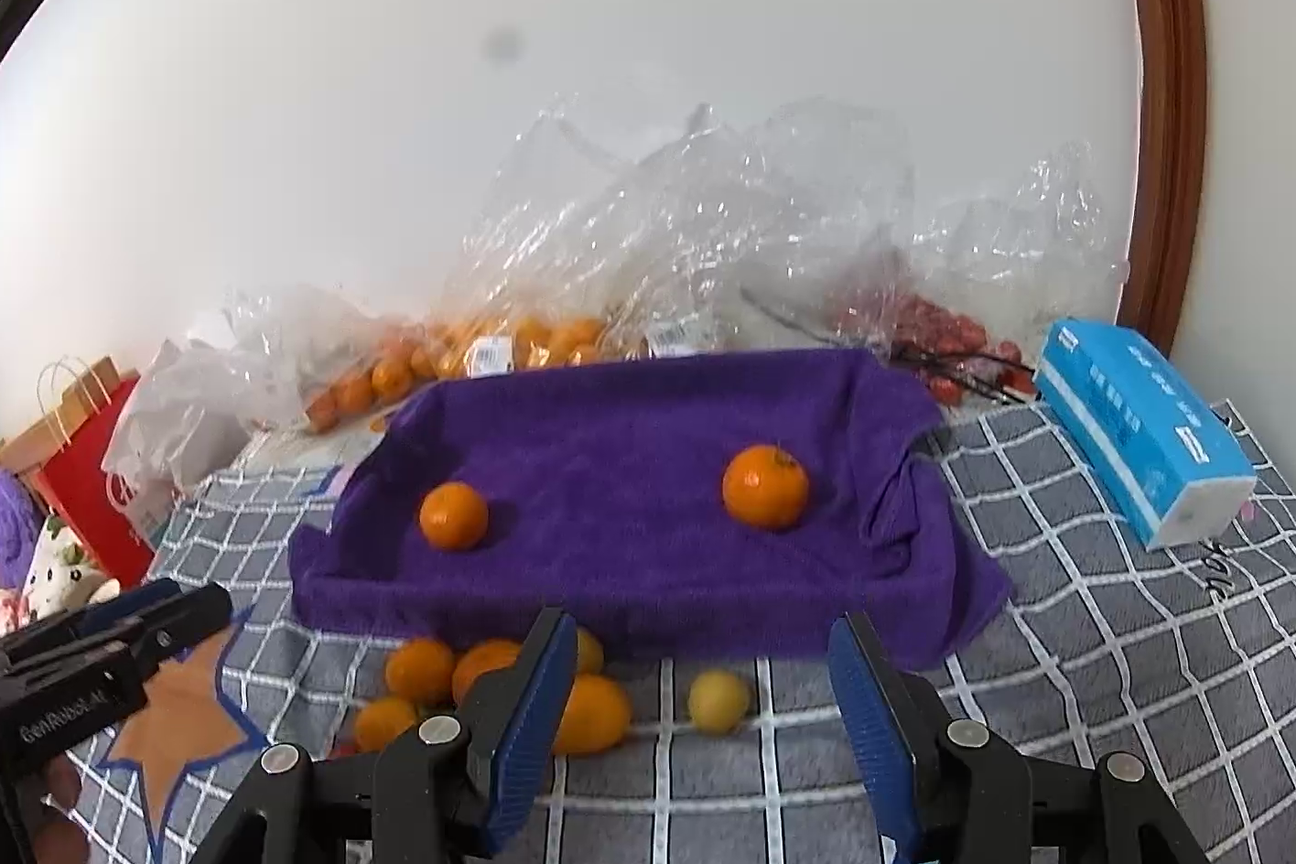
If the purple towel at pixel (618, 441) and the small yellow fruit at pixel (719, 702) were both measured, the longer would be the purple towel.
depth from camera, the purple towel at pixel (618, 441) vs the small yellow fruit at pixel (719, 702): farther
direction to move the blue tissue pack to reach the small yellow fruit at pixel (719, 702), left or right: left
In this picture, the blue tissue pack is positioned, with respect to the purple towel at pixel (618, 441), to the right.
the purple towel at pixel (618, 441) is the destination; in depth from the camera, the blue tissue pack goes farther
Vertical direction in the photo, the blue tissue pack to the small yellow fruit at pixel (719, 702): down.
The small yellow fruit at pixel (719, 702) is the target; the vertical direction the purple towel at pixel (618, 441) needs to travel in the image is down.
